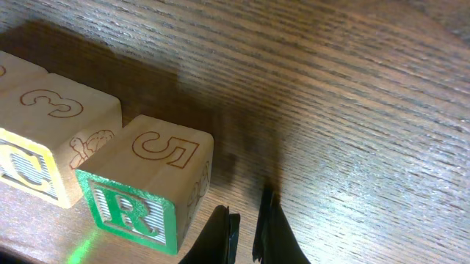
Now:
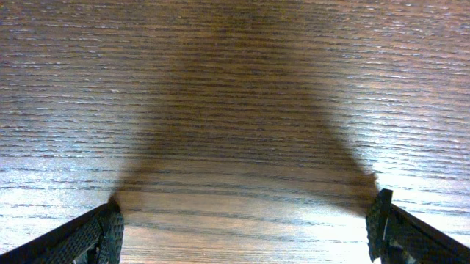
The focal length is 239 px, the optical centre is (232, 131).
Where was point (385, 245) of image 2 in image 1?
on the gripper
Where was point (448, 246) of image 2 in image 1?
on the gripper
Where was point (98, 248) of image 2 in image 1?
on the gripper
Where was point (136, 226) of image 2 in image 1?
out of view
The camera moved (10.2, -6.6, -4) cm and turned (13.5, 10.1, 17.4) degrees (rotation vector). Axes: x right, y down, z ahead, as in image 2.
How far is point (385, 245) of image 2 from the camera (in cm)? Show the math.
Match in image 1: it moves with the camera, so can't triangulate
Estimated depth ≈ 8.2 cm
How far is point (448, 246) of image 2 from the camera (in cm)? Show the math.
Match in image 1: it moves with the camera, so can't triangulate
Estimated depth ≈ 6.1 cm
